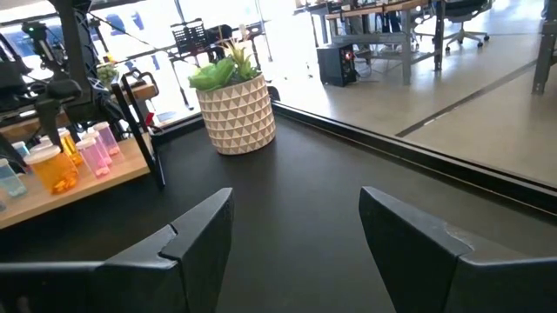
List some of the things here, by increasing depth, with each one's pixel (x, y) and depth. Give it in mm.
1. wooden board: [130, 164], 478 mm
2. white patterned plant pot: [238, 119], 488 mm
3. green succulent plant: [235, 69], 491 mm
4. wooden desk: [407, 58], 2740 mm
5. black computer tower: [336, 62], 3220 mm
6. black music stand: [191, 37], 3398 mm

